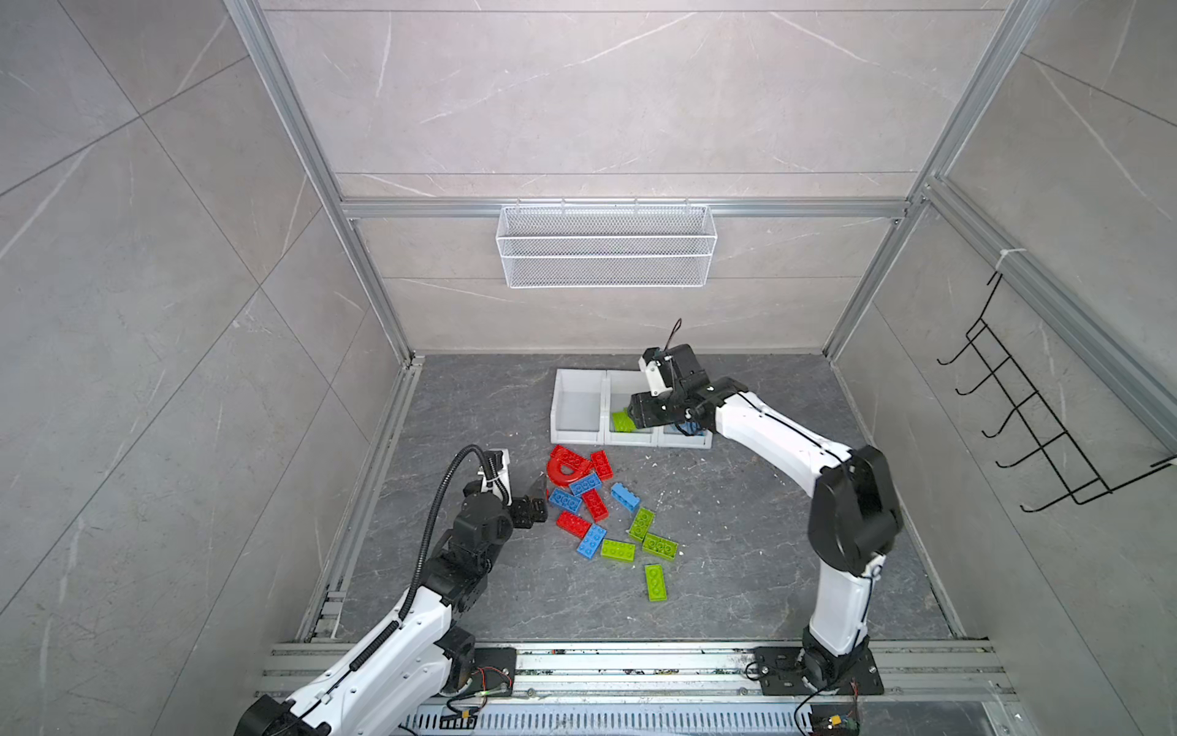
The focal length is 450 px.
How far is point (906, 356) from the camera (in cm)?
99.4
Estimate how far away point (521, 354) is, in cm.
123.7
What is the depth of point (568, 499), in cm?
93.6
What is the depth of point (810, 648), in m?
0.676
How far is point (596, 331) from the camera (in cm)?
121.8
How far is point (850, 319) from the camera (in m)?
1.160
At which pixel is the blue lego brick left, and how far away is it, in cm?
(565, 501), 93.3 cm
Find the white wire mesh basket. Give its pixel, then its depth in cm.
(677, 253), 89.7 cm
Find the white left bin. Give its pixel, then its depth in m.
(577, 415), 1.088 m
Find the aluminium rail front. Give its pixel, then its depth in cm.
(919, 673), 76.6 cm
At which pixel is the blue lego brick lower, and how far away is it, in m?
(589, 543), 0.881 m
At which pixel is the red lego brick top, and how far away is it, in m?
(600, 459), 0.999 m
